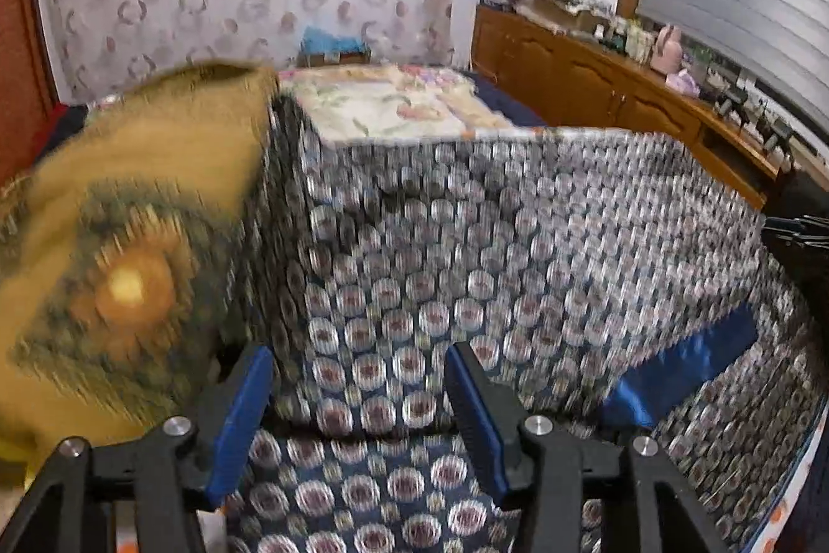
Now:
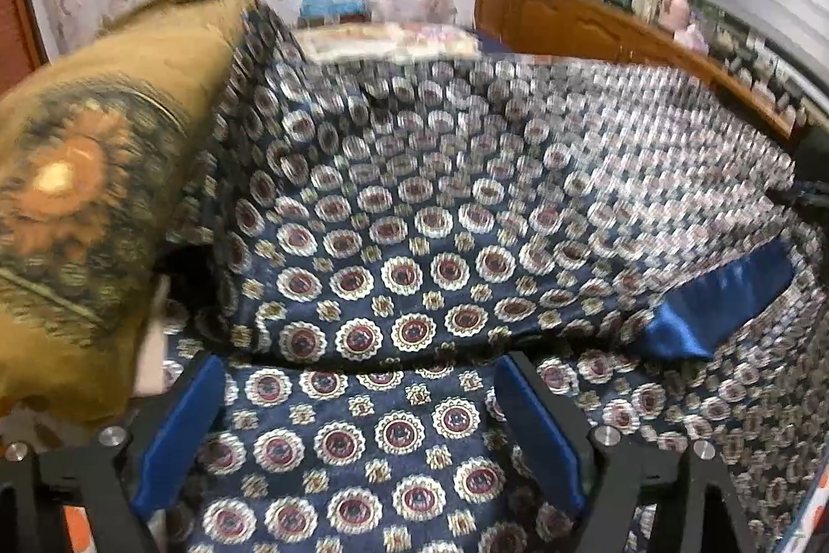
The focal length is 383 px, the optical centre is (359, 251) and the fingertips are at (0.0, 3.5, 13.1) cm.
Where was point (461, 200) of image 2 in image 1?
[457, 295]
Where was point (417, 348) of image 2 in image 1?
[422, 421]
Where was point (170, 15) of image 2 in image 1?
[199, 96]
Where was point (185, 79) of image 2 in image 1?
[227, 185]
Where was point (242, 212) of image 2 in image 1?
[282, 298]
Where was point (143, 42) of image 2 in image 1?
[184, 136]
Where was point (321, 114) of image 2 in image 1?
[341, 211]
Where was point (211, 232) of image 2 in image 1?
[255, 327]
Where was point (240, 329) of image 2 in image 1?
[282, 406]
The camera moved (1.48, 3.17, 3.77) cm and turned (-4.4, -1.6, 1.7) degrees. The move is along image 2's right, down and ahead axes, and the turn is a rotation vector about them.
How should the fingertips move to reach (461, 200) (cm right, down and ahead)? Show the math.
Same point in image 1: (457, 295)
Lens distortion: small
Without the rotation = (457, 295) rotated by (4.4, 1.6, -1.7) degrees = (469, 263)
Shift in y = 263 - 200 = 63 px
Pixels from centre = 263 - 251 = 12 px
Depth = (focal length * move down - pixels from centre * move ahead) / shift = (383 * 3.17 - 12 * 3.77) / 63 = (1214.11 - 45.24) / 63 = 1168.87 / 63 = 18.6 cm
Right of the camera = (x - centre x) * depth / focal length = (461 - 359) * 18.6 / 383 = 5.0 cm
Down from the camera = (y - centre y) * depth / focal length = (200 - 251) * 18.6 / 383 = -2.5 cm
From the fingertips = (right, down, depth) - fingertips = (5.0, -2.5, 18.6) - (0.0, 3.5, 13.1) = (5.0, -6.0, 5.5) cm
Between the fingers? no
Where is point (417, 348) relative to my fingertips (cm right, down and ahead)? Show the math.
Same point in image 1: (422, 421)
Lens distortion: too large to triangulate
Depth by eye ~ 13.7 cm
Right of the camera = (x - centre x) * depth / focal length = (417 - 359) * 13.7 / 383 = 2.1 cm
Down from the camera = (y - centre y) * depth / focal length = (348 - 251) * 13.7 / 383 = 3.5 cm
From the fingertips = (right, down, depth) - fingertips = (2.1, 3.5, 13.7) - (0.0, 3.5, 13.1) = (2.1, 0.0, 0.6) cm
Between the fingers? maybe
